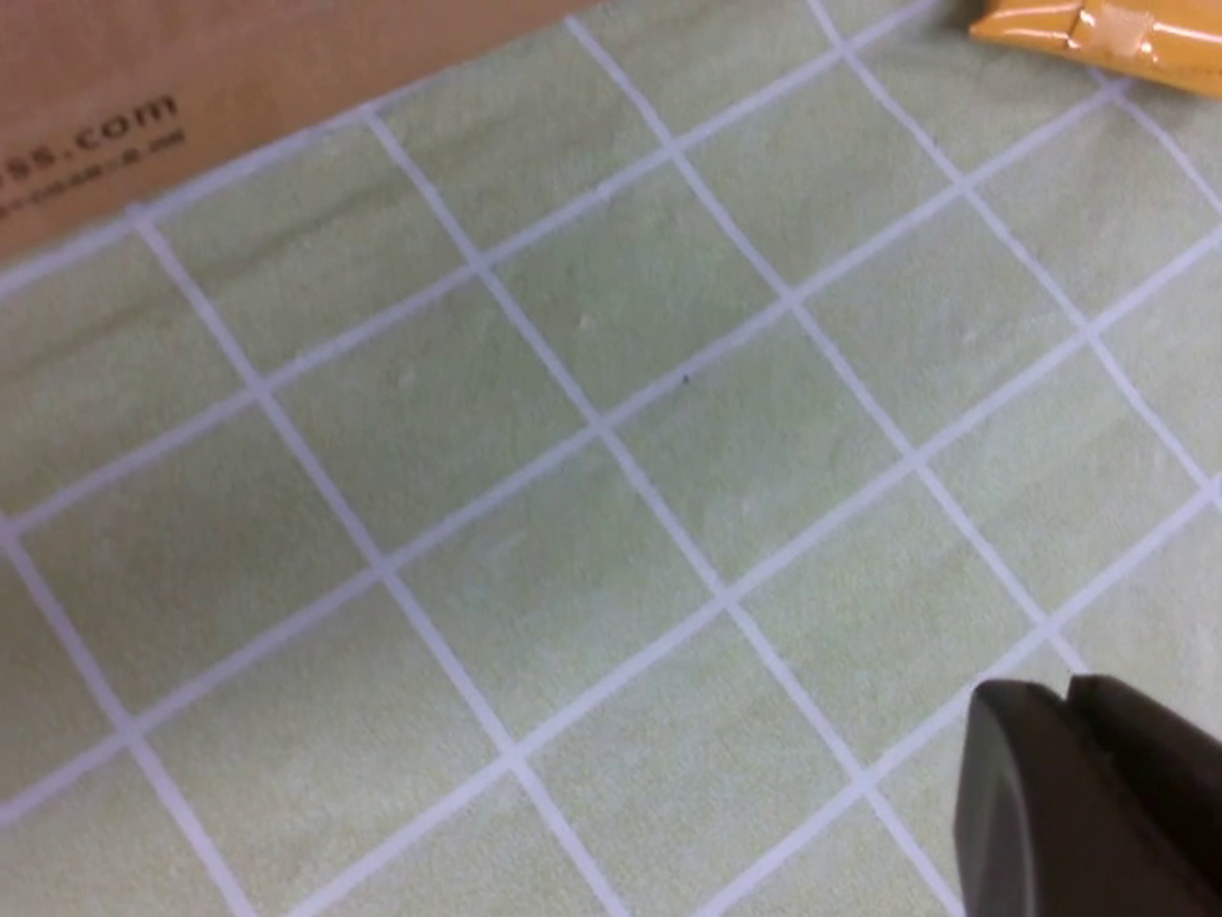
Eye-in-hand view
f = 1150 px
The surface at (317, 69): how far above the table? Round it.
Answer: The surface at (317, 69) is 2 cm above the table.
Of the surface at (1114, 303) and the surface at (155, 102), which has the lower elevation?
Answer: Of the surface at (1114, 303) and the surface at (155, 102), the surface at (1114, 303) is lower.
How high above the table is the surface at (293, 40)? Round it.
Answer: The surface at (293, 40) is 3 cm above the table.
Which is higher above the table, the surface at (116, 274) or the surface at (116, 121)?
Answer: The one that's higher is the surface at (116, 121).
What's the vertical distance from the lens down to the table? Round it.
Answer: The camera is 21 cm above the table.
